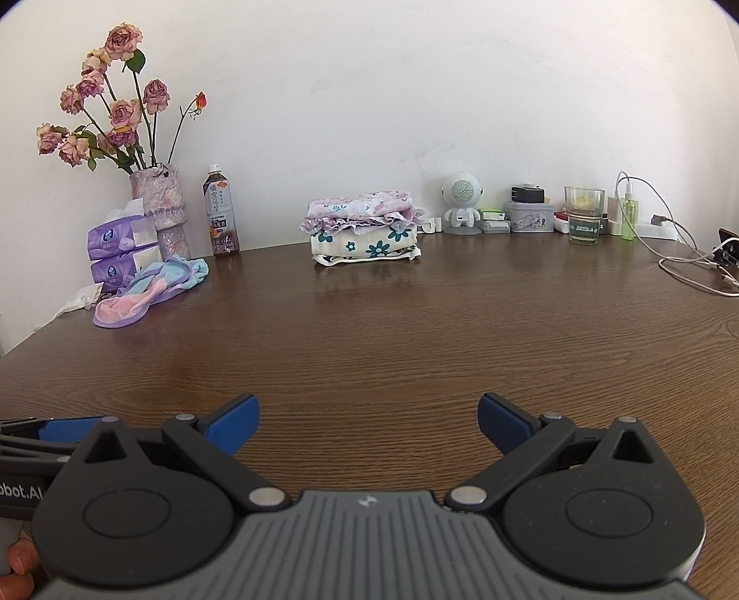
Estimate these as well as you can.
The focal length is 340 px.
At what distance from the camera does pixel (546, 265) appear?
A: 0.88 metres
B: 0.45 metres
B: 0.45 metres
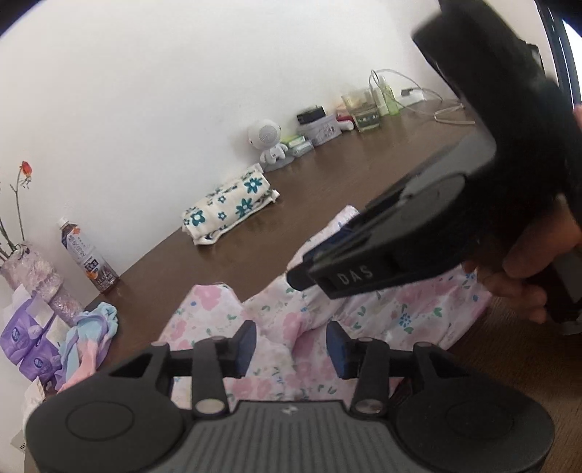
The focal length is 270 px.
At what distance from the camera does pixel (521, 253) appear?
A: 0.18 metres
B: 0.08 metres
B: 0.08 metres
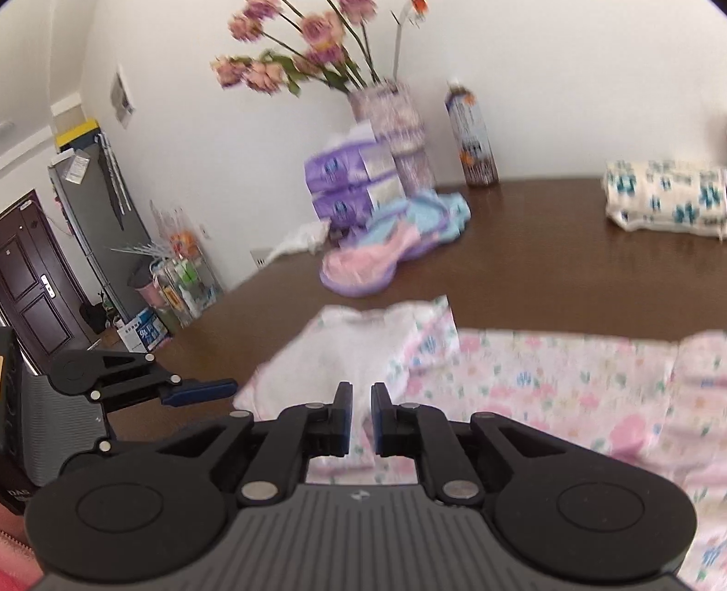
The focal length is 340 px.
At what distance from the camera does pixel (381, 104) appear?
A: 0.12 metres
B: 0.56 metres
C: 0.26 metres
B: 0.56 metres
